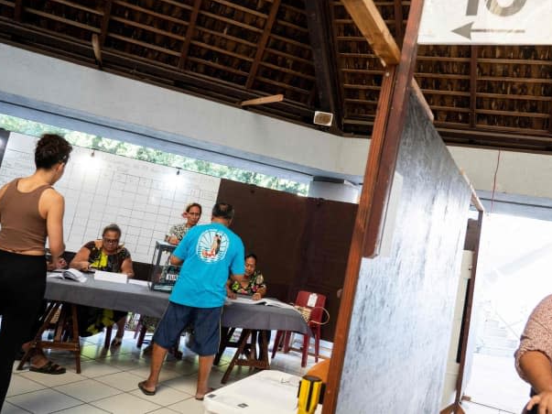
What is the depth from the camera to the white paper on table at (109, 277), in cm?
429.9
